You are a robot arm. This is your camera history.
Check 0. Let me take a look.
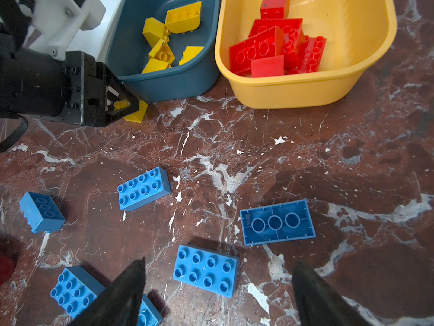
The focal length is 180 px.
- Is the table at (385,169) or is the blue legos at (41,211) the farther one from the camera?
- I think the blue legos.
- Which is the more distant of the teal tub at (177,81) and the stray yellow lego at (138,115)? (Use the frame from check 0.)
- The stray yellow lego is the farther one.
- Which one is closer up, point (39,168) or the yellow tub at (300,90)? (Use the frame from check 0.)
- Going with the yellow tub at (300,90).
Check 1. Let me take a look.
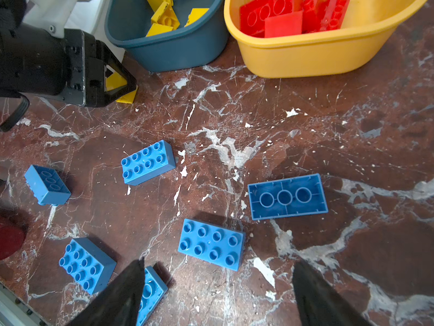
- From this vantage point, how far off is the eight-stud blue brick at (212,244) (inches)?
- Around 7.0in.
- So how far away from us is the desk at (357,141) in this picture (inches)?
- I'd say 7.2in.
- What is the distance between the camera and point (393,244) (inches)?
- About 6.1in.
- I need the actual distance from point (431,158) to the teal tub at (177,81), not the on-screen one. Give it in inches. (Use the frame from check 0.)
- My estimate is 10.9in.
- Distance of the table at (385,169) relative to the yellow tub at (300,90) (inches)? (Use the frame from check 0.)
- ~4.4in
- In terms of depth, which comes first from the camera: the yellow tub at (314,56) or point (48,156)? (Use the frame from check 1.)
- The yellow tub at (314,56) is in front.
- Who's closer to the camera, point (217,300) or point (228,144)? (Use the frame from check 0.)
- Point (217,300) is in front.
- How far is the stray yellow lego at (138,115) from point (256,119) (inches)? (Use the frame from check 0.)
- Roughly 7.2in.
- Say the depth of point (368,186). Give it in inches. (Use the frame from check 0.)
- Looks like 7.2in.
